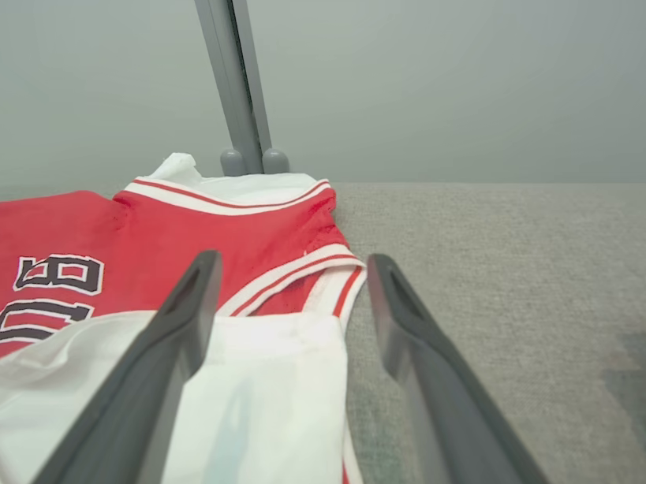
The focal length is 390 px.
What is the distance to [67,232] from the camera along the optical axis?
0.773 feet

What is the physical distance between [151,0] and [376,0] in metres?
0.283

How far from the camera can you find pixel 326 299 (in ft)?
0.603

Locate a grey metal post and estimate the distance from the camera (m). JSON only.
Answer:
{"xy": [235, 82], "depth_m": 0.536}

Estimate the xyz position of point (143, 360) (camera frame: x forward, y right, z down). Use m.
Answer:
(0.070, -0.034, 0.022)

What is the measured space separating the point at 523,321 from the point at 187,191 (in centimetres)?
21.6

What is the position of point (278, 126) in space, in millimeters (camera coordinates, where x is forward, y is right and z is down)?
(566, -65, -170)

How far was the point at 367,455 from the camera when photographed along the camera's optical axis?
0.134 m

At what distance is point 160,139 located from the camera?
0.610m

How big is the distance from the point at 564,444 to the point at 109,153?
717mm

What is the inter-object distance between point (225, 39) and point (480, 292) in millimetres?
470

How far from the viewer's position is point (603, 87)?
1.496ft

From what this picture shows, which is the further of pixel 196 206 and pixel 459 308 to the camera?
pixel 196 206

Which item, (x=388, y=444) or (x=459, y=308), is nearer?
(x=388, y=444)

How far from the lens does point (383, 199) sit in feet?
0.891

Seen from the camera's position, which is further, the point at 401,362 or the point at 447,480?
the point at 401,362

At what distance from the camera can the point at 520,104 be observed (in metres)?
0.484

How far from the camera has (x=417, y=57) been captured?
47.2 centimetres
